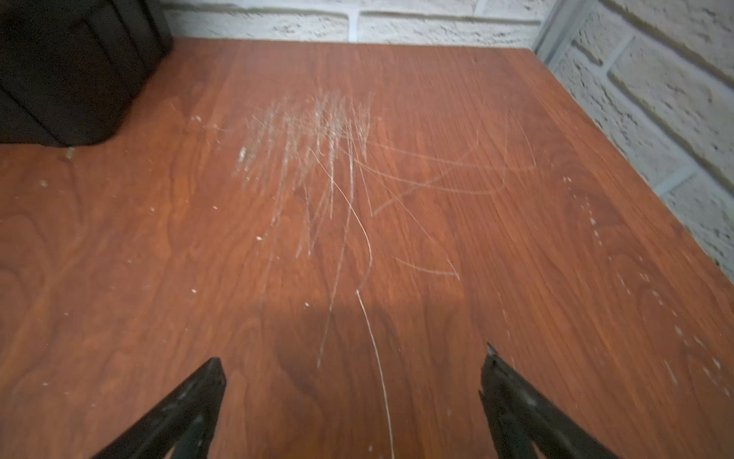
1. Required end-effector translation to the white brick at (646, 150), in cm? Roughly is fine.
Right 29 centimetres / up 4 centimetres / forward 21 centimetres.
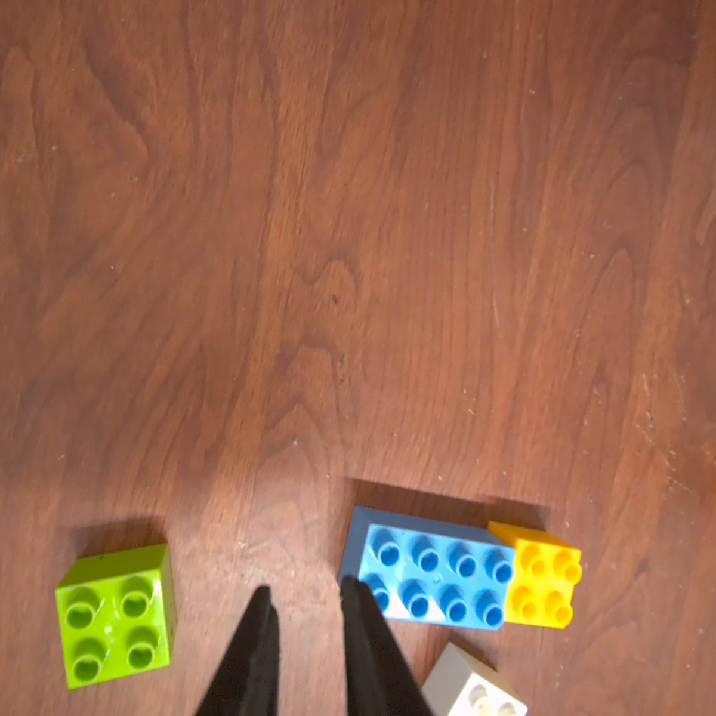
2. Required end-effector translation to the lime green brick at (114, 592), in cm? Roughly is fine.
Left 6 centimetres / down 3 centimetres / forward 2 centimetres.
